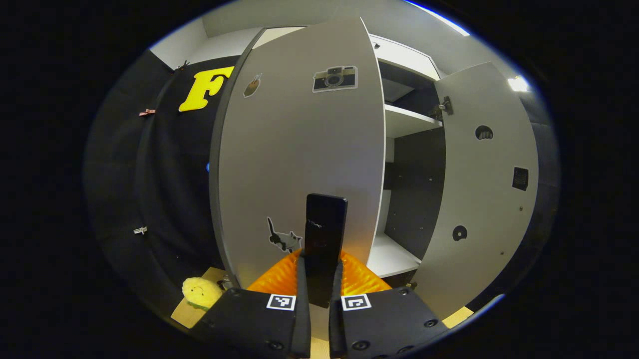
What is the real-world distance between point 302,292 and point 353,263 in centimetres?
4.8

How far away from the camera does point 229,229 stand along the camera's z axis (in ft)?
0.48

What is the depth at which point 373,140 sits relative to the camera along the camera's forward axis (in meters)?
0.12

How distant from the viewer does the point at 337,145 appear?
0.13 m

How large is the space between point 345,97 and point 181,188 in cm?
71.7

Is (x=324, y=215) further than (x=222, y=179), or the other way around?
(x=222, y=179)

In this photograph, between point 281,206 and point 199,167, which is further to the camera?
point 199,167

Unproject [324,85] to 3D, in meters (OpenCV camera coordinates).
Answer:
(0.006, -0.115, 0.139)

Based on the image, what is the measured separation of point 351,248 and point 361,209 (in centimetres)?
4.3

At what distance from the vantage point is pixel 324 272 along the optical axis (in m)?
0.10

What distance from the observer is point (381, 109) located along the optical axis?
12.3cm

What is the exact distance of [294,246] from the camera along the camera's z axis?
0.470 feet

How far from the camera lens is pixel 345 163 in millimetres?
131

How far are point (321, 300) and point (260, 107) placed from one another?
215 millimetres

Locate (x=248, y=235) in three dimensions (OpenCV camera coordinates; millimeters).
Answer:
(-73, 63, 146)

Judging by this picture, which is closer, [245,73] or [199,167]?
[245,73]

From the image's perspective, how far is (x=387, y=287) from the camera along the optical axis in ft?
0.22

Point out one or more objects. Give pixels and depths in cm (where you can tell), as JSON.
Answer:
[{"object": "white shelf", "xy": [407, 119]}, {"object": "small yellow plush toy", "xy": [201, 292]}, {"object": "cat sticker", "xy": [283, 238], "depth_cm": 14.3}]
